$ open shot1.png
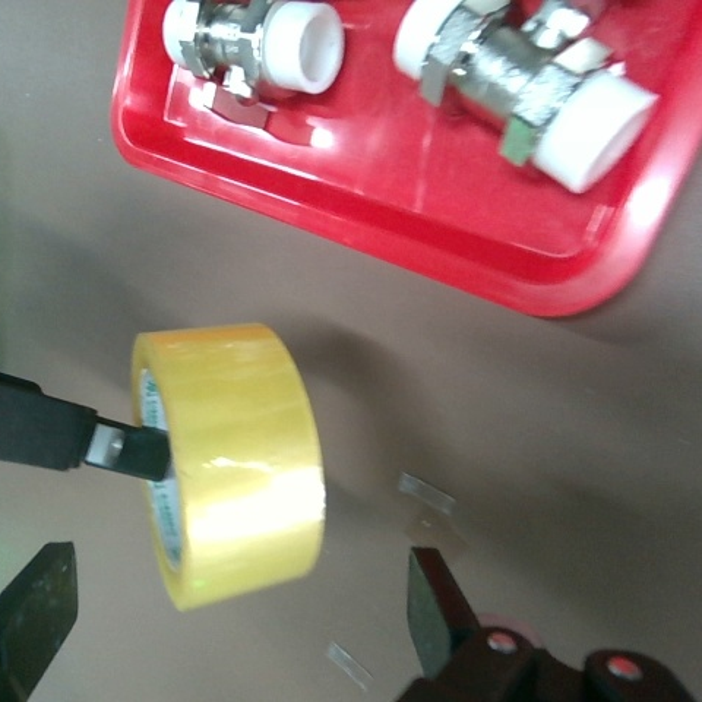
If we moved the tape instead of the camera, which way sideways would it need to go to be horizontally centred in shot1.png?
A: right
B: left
A
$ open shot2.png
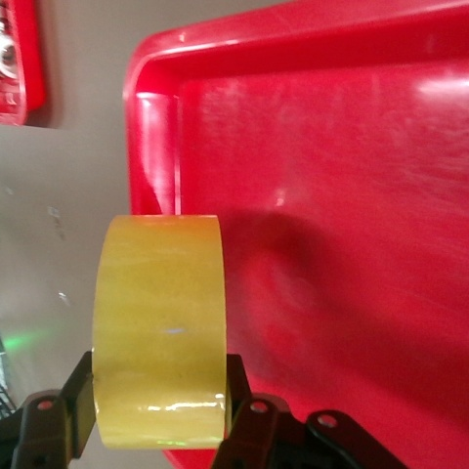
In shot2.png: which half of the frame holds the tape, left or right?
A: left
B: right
A
